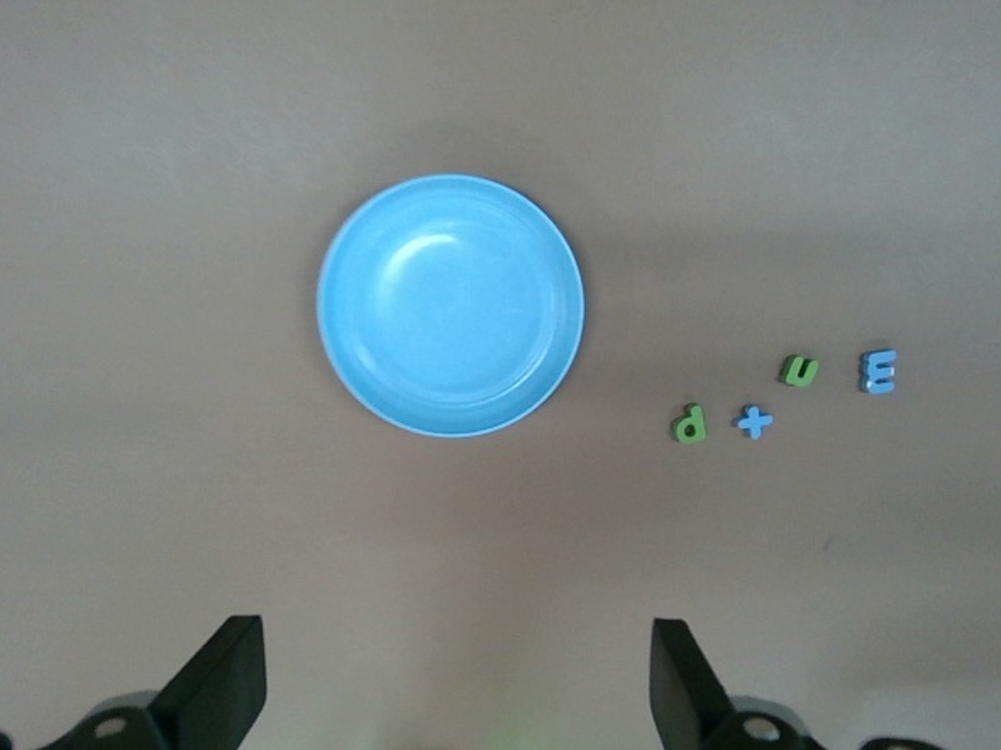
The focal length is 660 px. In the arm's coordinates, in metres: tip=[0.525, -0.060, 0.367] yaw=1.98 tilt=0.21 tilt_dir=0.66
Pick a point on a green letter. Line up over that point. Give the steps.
Green letter: pixel (690, 430)
Where the gripper would land: (459, 350)
Offset right in the image ≈ 0.195 m
Offset up in the image ≈ -0.079 m
Image right, in the arm's axes = (cos(yaw), sin(yaw)) = (cos(1.98), sin(1.98)) = (-0.398, 0.917)
Image up, in the arm's axes = (-sin(yaw), cos(yaw)) = (-0.917, -0.398)
Move = offset right · image right + offset up · image up = 0.195 · (-0.398, 0.917) + (-0.079) · (-0.917, -0.398) = (-0.005, 0.210) m
Target = tip + move = (0.525, -0.060) + (-0.005, 0.210) = (0.520, 0.150) m
Length of the move = √((-0.005)² + 0.210²) = 0.210 m
Lined up before moving (within 0.02 m)? 0.210 ≥ 0.02, so no
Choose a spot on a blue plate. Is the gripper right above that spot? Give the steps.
Blue plate: pixel (449, 303)
Where the gripper would land: (459, 350)
Offset right in the image ≈ -0.007 m
Offset up in the image ≈ 0.038 m
Image right, in the arm's axes = (cos(yaw), sin(yaw)) = (cos(1.98), sin(1.98)) = (-0.398, 0.917)
Image up, in the arm's axes = (-sin(yaw), cos(yaw)) = (-0.917, -0.398)
Move = offset right · image right + offset up · image up = -0.007 · (-0.398, 0.917) + 0.038 · (-0.917, -0.398) = (-0.032, -0.022) m
Target = tip + move = (0.525, -0.060) + (-0.032, -0.022) = (0.493, -0.082) m
Length of the move = √((-0.032)² + (-0.022)²) = 0.039 m
Lined up (within 0.02 m)? 0.039 ≥ 0.02, so no
